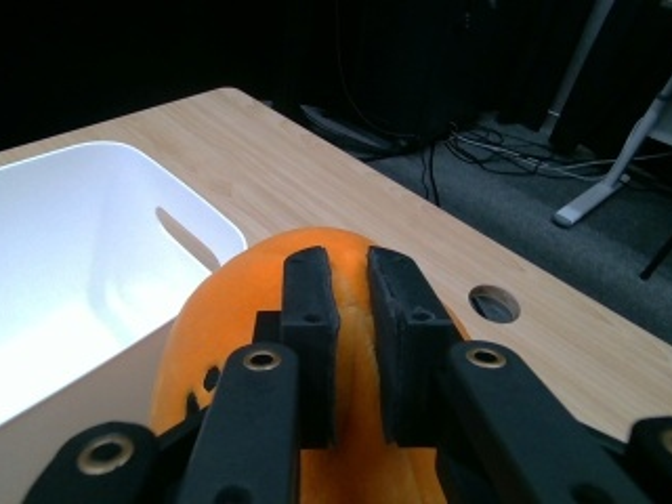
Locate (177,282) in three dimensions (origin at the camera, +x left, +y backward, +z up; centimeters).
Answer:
(13.3, -37.3, -2.5)

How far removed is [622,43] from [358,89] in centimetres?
98.6

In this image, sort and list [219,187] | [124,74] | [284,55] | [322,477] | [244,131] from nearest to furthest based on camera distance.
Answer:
[322,477]
[219,187]
[244,131]
[124,74]
[284,55]

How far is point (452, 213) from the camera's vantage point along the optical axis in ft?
5.458

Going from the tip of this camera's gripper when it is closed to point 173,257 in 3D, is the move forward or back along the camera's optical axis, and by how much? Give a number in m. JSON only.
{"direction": "forward", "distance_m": 0.243}

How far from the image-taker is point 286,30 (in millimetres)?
1594

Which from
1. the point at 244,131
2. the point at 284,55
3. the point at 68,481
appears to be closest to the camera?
the point at 68,481

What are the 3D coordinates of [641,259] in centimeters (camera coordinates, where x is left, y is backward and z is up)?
(-102.6, -159.9, -2.5)

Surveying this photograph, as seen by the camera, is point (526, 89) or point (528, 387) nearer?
point (528, 387)

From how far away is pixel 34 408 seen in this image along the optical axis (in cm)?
18.6

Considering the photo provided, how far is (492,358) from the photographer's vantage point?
0.073 metres

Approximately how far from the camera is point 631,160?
68.62 inches

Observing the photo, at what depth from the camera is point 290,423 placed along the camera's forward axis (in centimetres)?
5.7

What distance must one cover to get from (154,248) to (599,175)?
2.021m

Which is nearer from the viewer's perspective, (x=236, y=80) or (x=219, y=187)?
(x=219, y=187)

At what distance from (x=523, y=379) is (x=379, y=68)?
1.765m

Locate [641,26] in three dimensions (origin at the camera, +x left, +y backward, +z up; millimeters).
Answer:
(-1089, -1698, 808)

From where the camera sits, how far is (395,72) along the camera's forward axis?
1.663 meters

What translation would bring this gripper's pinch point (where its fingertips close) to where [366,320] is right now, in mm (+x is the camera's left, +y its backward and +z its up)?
(-5, 14, -8)

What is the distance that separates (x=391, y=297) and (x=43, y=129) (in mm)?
1595

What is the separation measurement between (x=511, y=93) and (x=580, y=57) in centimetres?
29.3

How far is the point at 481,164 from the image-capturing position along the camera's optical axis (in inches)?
75.54

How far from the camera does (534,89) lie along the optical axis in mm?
2082

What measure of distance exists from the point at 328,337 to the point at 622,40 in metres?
2.130

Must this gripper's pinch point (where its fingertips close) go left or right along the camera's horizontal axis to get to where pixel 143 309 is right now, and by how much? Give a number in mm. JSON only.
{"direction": "left", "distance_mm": 170}

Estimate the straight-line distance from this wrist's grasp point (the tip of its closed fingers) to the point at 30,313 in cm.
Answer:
35.0

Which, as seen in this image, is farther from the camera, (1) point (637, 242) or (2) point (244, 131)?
(1) point (637, 242)
